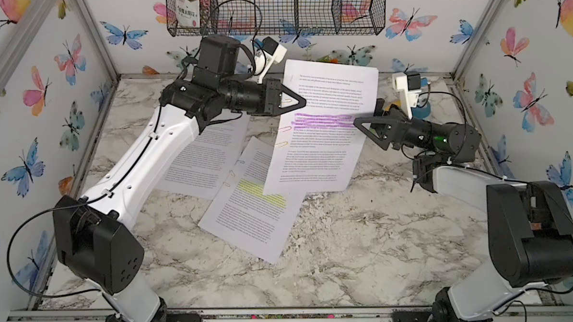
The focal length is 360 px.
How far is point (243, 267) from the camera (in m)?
0.84
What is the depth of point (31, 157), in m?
0.87
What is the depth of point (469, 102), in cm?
122.3
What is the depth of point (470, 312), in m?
0.61
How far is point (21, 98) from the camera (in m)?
0.84
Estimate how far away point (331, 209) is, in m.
0.93
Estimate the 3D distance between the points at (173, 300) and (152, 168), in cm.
46.7
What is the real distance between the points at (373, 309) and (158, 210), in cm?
56.0
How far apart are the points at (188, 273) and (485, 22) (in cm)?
107.4
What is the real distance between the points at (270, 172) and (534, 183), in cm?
44.0
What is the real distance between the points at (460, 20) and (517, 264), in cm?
84.2
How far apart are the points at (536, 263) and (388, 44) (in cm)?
82.2
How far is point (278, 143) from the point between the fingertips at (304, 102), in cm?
9.6
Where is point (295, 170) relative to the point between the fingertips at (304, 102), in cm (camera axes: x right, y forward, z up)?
-1.4, 5.9, -14.3
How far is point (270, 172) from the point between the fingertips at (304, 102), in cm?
16.2
